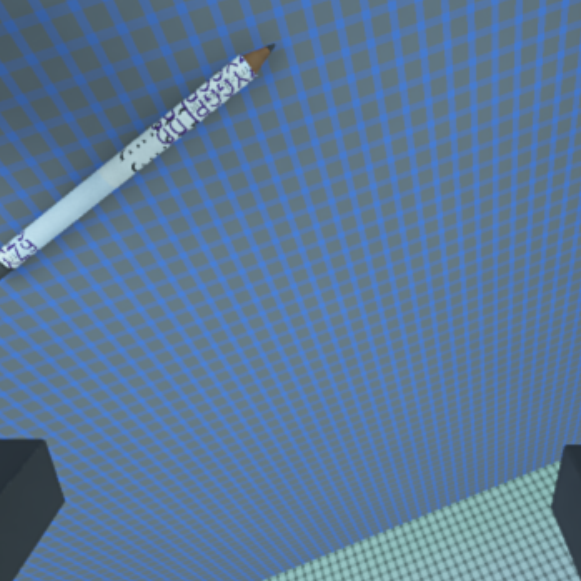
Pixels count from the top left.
Quick one: depth of the pen at (124, 165)?
a: 7 in b: 12 in
a

So is the spot at (317, 4) further from the camera than 13 in, would you say?
a: No b: Yes
a

How far from the pen at (124, 165) is the spot at (488, 144)?
a: 15 in b: 9 in c: 6 in
c

Farther one, the spot at (518, 213) or the spot at (273, 511)?
a: the spot at (518, 213) b: the spot at (273, 511)
b

Work out how far the spot at (518, 213) is from the spot at (293, 372).
a: 19 in b: 6 in c: 10 in
b

What's nearer the camera in this picture, the spot at (105, 390) or the spot at (94, 79)?
a: the spot at (105, 390) b: the spot at (94, 79)
b

